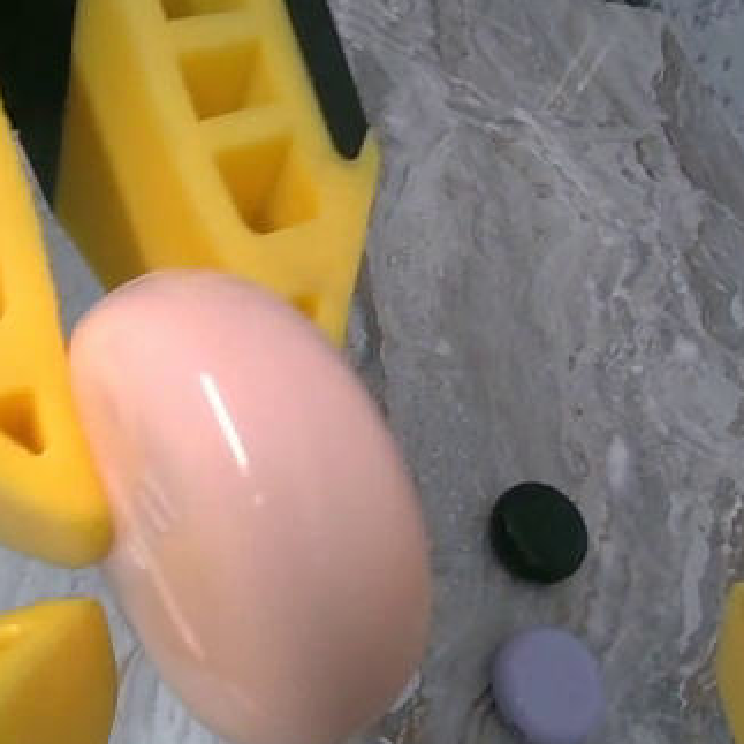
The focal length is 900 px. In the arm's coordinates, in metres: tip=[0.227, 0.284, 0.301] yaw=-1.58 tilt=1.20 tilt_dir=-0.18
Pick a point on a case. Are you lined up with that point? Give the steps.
Case: at (252, 535)
Spot straight below the gripper: below the picture
Gap right in the picture ≈ -0.023 m
Gap up in the picture ≈ -0.003 m
Picture right, in the arm's axes = (cos(yaw), sin(yaw)) = (cos(-1.58), sin(-1.58)) = (-0.009, -1.000)
Picture up, in the arm's axes = (-sin(yaw), cos(yaw)) = (1.000, -0.009)
Move = gap right × picture right + gap up × picture up = -0.023 × (-0.009, -1.000) + (-0.003) × (1.000, -0.009) = (-0.003, 0.023) m
Target = tip + move = (0.227, 0.284) + (-0.003, 0.023) = (0.224, 0.307) m
Length of the move = √((-0.003)² + 0.023²) = 0.023 m
Lined up (within 0.02 m)? 0.023 ≥ 0.02, so no
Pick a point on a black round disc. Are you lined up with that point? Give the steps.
Black round disc: at (542, 533)
Spot straight below the gripper: below the picture
Gap right in the picture ≈ 0.176 m
Gap up in the picture ≈ 0.157 m
Picture right, in the arm's axes = (cos(yaw), sin(yaw)) = (cos(-1.58), sin(-1.58)) = (-0.009, -1.000)
Picture up, in the arm's axes = (-sin(yaw), cos(yaw)) = (1.000, -0.009)
Move = gap right × picture right + gap up × picture up = 0.176 × (-0.009, -1.000) + 0.157 × (1.000, -0.009) = (0.155, -0.177) m
Target = tip + move = (0.227, 0.284) + (0.155, -0.177) = (0.382, 0.107) m
Length of the move = √(0.155² + (-0.177)²) = 0.235 m
Lined up (within 0.02 m)? 0.235 ≥ 0.02, so no
